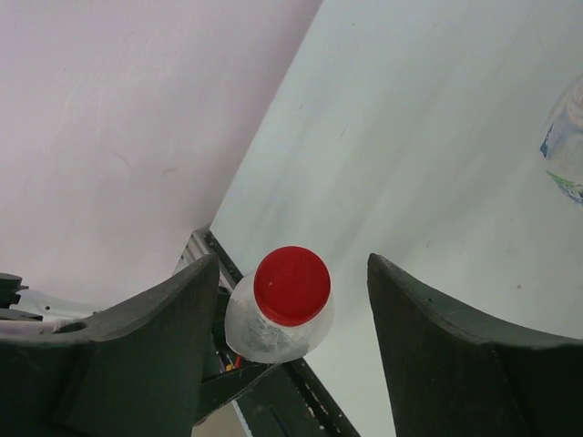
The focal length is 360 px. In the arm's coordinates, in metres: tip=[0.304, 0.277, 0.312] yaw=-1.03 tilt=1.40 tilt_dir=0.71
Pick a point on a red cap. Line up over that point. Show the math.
Red cap: at (291, 286)
Where the gripper would land: (297, 262)
Offset right in the picture ≈ -0.003 m
Offset up in the picture ≈ -0.010 m
Picture right, in the arm's axes = (cos(yaw), sin(yaw)) = (cos(-1.03), sin(-1.03)) = (0.515, -0.857)
Picture up, in the arm's axes = (-sin(yaw), cos(yaw)) = (0.857, 0.515)
Move = offset right · picture right + offset up · picture up = -0.003 · (0.515, -0.857) + (-0.010) · (0.857, 0.515) = (-0.010, -0.003) m
Goal = tip + move = (0.304, 0.277) + (-0.010, -0.003) = (0.294, 0.274) m
Distance to move = √((-0.010)² + (-0.003)²) = 0.010 m
Lined up already (within 0.02 m)? 0.010 < 0.02, so yes
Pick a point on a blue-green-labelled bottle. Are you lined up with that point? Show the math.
Blue-green-labelled bottle: at (567, 137)
Where the gripper would land: (297, 262)
Offset right in the picture ≈ 0.093 m
Offset up in the picture ≈ 0.109 m
Picture right, in the arm's axes = (cos(yaw), sin(yaw)) = (cos(-1.03), sin(-1.03)) = (0.515, -0.857)
Picture up, in the arm's axes = (-sin(yaw), cos(yaw)) = (0.857, 0.515)
Move = offset right · picture right + offset up · picture up = 0.093 · (0.515, -0.857) + 0.109 · (0.857, 0.515) = (0.141, -0.024) m
Goal = tip + move = (0.304, 0.277) + (0.141, -0.024) = (0.445, 0.253) m
Distance to move = √(0.141² + (-0.024)²) = 0.143 m
Lined up (within 0.02 m)? 0.143 ≥ 0.02, so no
